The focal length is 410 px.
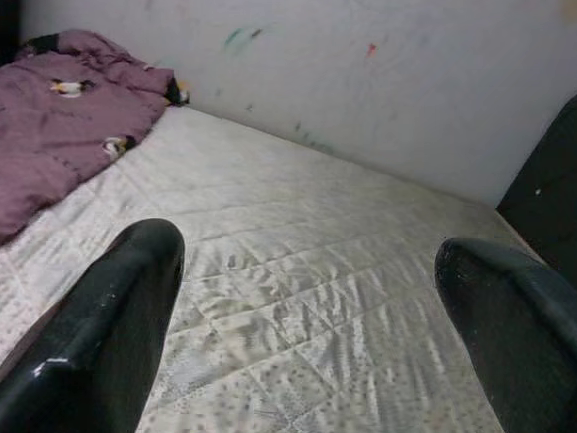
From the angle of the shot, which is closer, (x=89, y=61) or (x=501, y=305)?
(x=501, y=305)

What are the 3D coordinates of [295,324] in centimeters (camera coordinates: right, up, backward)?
(1.1, -17.5, -65.8)

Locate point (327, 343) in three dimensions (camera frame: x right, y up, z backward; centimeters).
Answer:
(6.1, -20.2, -64.4)

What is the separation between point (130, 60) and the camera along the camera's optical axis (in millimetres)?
1301

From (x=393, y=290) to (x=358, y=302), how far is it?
115mm

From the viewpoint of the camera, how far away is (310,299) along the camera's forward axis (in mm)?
723

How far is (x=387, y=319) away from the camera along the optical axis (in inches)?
29.58

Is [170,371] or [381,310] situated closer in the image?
[170,371]

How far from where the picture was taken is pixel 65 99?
1022mm

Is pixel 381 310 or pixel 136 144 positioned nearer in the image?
pixel 381 310

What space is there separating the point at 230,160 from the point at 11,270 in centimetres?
64.7

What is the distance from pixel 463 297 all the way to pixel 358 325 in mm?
649

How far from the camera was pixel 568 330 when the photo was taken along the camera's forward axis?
0.06m

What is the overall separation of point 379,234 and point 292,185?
27.2 cm

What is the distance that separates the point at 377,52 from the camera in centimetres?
132.8

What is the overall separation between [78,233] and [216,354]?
0.32 m

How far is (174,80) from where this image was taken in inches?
51.49

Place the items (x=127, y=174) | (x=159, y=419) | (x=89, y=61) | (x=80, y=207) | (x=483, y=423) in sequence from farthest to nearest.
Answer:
(x=89, y=61), (x=127, y=174), (x=80, y=207), (x=483, y=423), (x=159, y=419)

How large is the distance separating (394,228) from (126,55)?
3.280 ft

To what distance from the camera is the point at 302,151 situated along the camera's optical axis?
4.563 feet

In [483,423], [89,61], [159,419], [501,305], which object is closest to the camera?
[501,305]

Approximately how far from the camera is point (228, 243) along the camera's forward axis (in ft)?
2.59

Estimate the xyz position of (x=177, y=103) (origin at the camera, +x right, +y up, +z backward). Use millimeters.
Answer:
(-367, 372, -1344)
